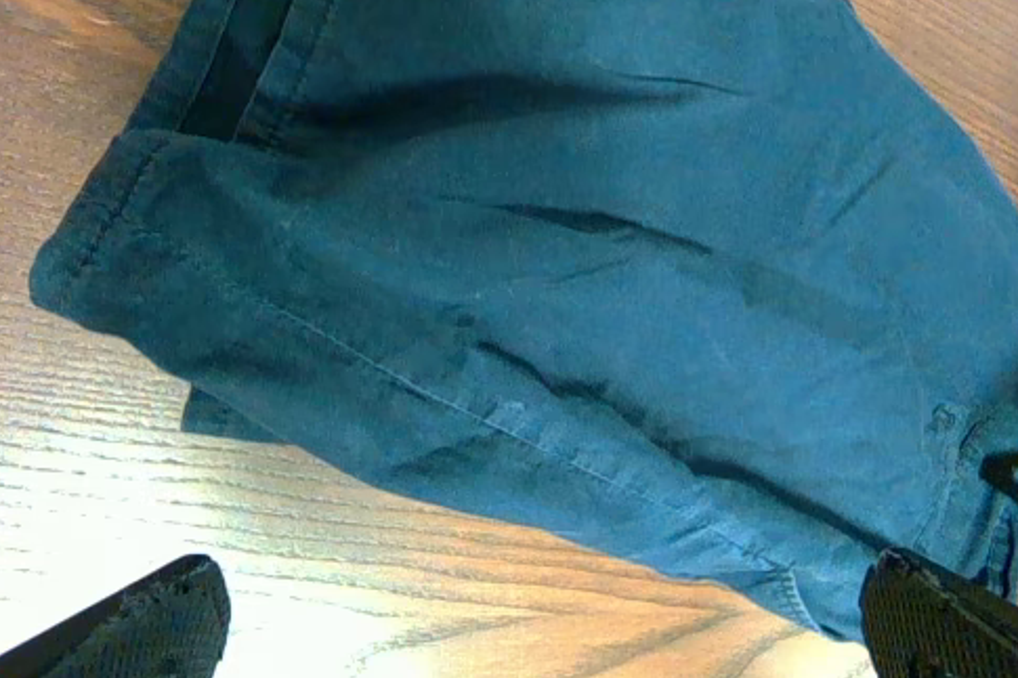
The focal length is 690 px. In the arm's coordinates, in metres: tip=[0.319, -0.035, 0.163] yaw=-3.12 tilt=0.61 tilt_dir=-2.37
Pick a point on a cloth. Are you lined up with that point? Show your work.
Cloth: pixel (557, 240)
Spot straight below the gripper: (337, 421)
Offset right in the image ≈ 0.083 m
Offset up in the image ≈ 0.066 m
Image right, in the arm's axes = (cos(yaw), sin(yaw)) = (cos(-3.12), sin(-3.12)) = (-1.000, -0.022)
Image up, in the arm's axes = (-sin(yaw), cos(yaw)) = (0.022, -1.000)
Move = offset right · image right + offset up · image up = 0.083 · (-1.000, -0.022) + 0.066 · (0.022, -1.000) = (-0.082, -0.068) m
Goal = tip + move = (0.319, -0.035) + (-0.082, -0.068) = (0.237, -0.103) m
Distance to move = √((-0.082)² + (-0.068)²) = 0.107 m
Lined up (within 0.02 m)? 0.107 ≥ 0.02, so no
